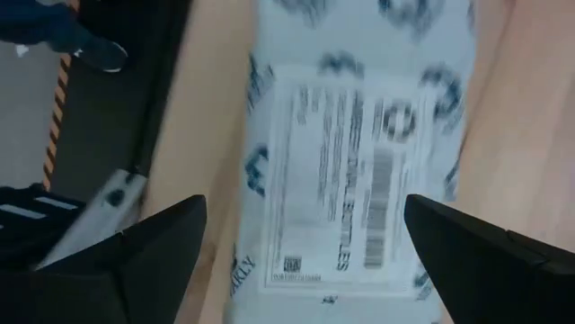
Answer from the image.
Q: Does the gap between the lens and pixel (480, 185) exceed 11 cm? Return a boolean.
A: true
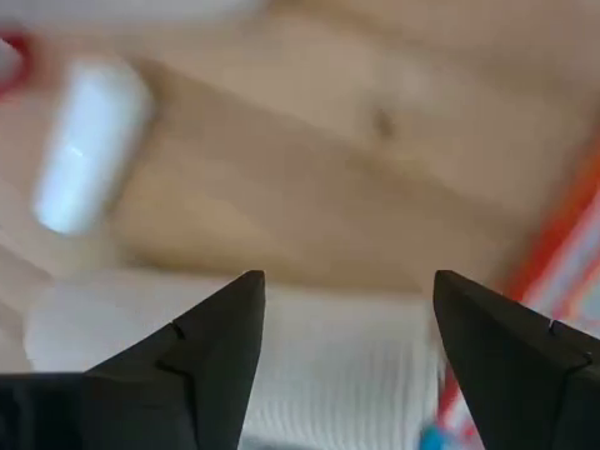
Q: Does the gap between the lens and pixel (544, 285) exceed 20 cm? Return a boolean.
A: false
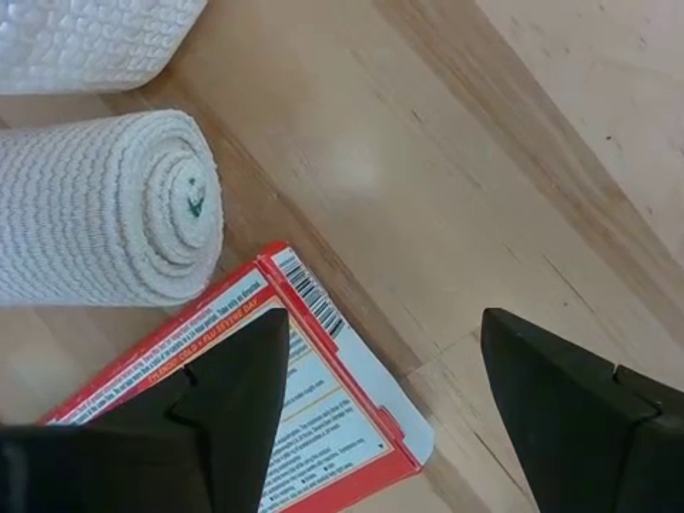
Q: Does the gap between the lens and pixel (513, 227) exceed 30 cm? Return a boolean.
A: false
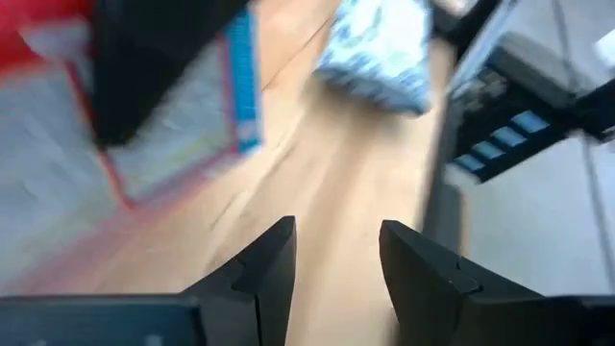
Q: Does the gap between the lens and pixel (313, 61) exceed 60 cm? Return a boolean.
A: false
